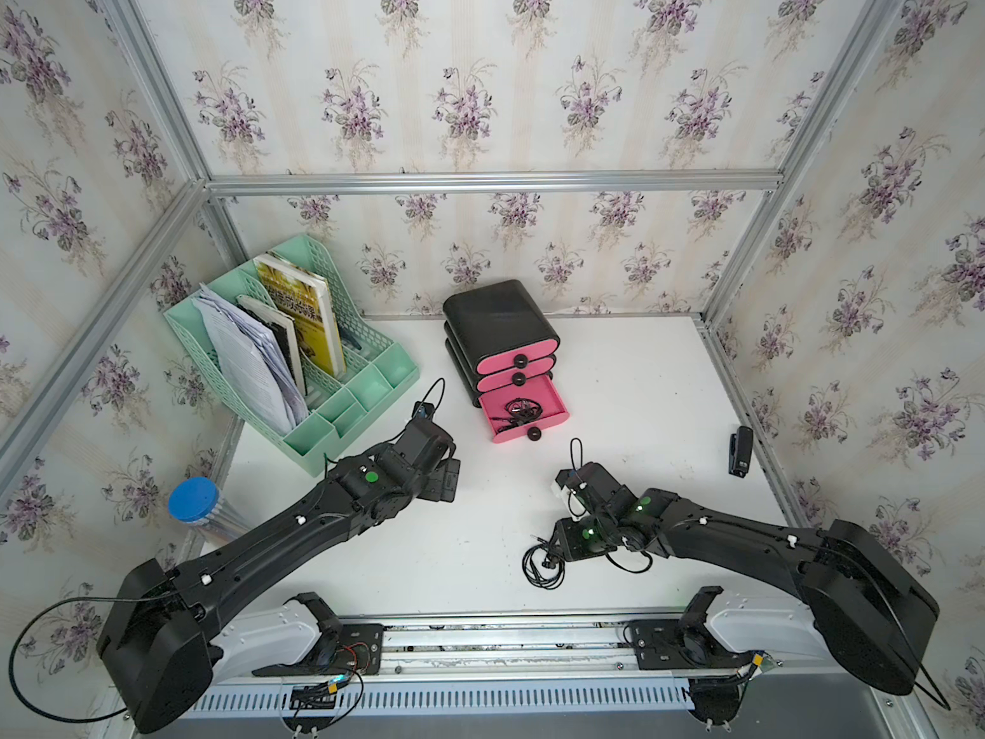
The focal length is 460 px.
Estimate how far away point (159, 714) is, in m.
0.400
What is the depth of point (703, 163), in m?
0.964
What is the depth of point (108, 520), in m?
0.742
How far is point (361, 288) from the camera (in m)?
1.209
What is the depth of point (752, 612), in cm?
57.4
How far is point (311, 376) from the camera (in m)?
1.069
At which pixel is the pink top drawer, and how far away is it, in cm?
(494, 364), 92.9 cm
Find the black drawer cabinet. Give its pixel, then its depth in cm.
(482, 320), 99.7 cm
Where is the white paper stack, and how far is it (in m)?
(261, 376), 0.862 m
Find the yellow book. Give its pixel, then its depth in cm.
(307, 296), 92.2 cm
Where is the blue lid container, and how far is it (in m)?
(204, 507), 0.703 m
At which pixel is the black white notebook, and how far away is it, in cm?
(283, 327), 91.8 cm
